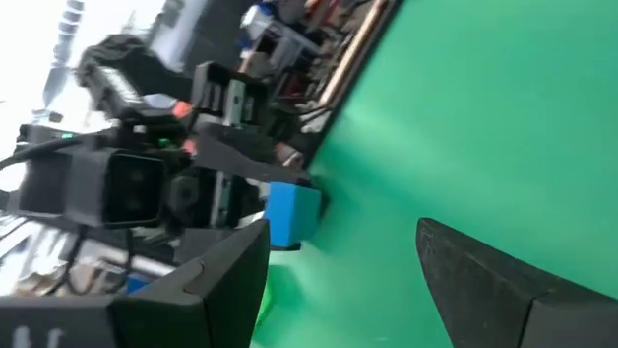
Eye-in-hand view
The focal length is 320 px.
1. Tell me the distance from the viewpoint to the surface at <541, 193>. Report lengths in m.
0.221 meters.
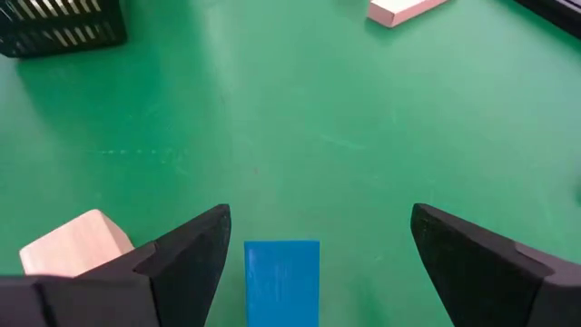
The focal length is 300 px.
2. Tell me the distance from the viewpoint to the surface at <189, 270>. Report lengths in m.
0.073 meters.
